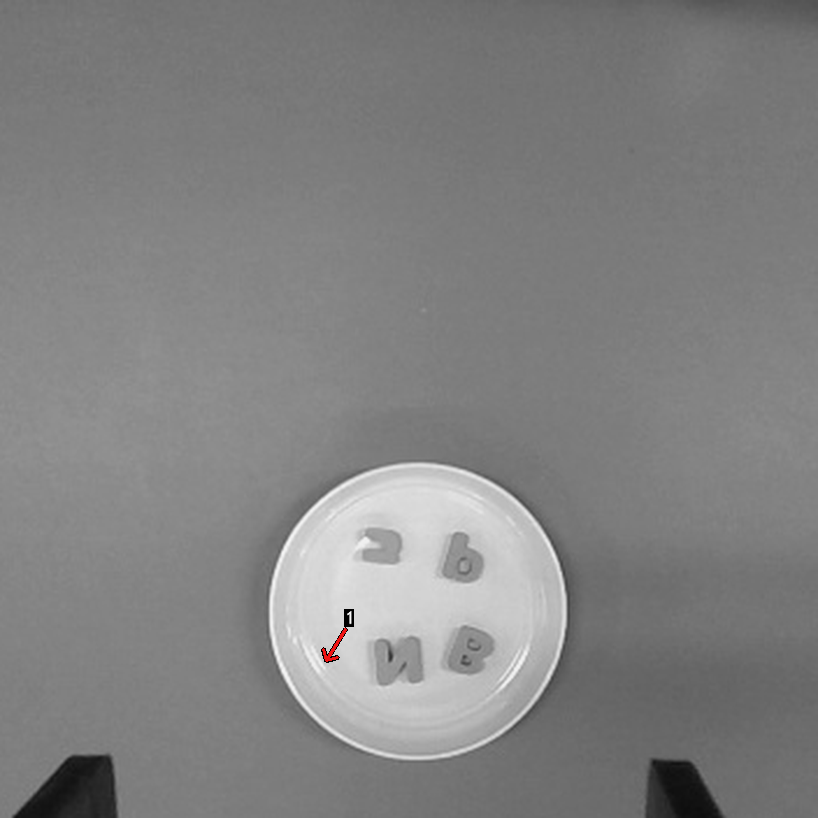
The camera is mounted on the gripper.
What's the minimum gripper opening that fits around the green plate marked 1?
0.202 m
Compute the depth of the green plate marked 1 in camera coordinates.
0.621 m
